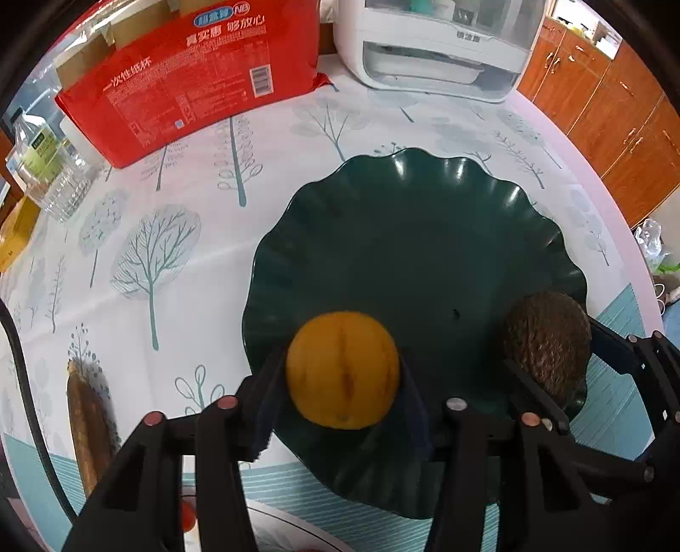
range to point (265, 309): 5.3 inches
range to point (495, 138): 9.0 inches
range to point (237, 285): 6.5 inches
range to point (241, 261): 6.7 inches
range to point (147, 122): 7.0 inches
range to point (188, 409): 5.3 inches
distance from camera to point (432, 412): 2.9 inches
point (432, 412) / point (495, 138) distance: 12.1 inches
